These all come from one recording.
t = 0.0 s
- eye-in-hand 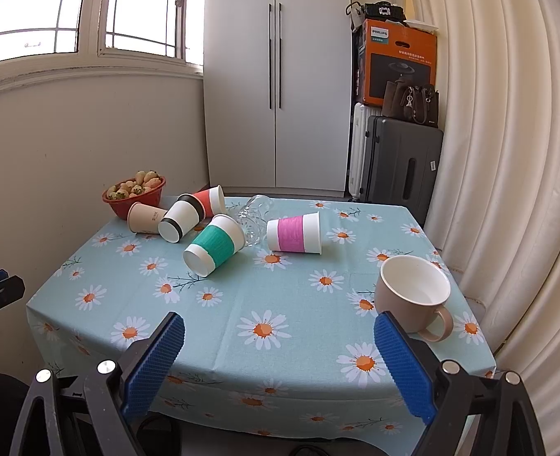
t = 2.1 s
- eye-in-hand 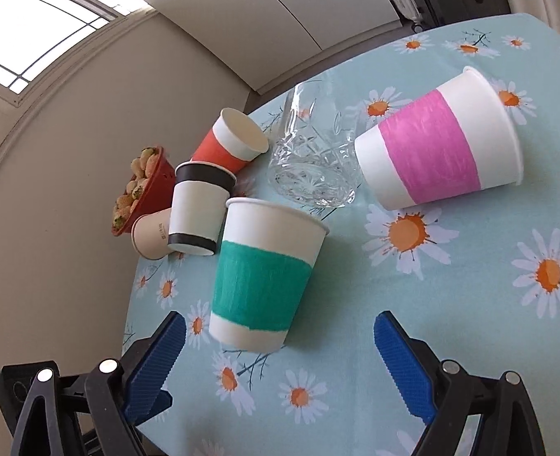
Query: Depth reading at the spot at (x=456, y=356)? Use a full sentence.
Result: Relative to the camera, the spot at (x=456, y=356) sits at a depth of 3.9 inches.
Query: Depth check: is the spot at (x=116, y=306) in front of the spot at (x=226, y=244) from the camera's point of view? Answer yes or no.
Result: no
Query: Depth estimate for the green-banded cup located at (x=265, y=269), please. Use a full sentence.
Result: From the lens, the green-banded cup located at (x=265, y=269) is about 5.7 inches away.
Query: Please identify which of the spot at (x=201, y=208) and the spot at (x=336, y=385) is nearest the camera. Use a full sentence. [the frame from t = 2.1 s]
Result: Of the spot at (x=201, y=208) and the spot at (x=336, y=385), the lower depth value goes to the spot at (x=336, y=385).
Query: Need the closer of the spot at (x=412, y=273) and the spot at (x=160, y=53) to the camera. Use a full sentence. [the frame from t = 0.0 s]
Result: Comparing how far the spot at (x=412, y=273) and the spot at (x=160, y=53) are from the camera, the nearer is the spot at (x=412, y=273).
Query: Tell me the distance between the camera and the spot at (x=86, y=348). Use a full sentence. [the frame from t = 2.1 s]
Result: The camera depth at the spot at (x=86, y=348) is 18.3 inches.
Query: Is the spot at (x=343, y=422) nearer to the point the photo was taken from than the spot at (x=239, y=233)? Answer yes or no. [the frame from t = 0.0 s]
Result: yes
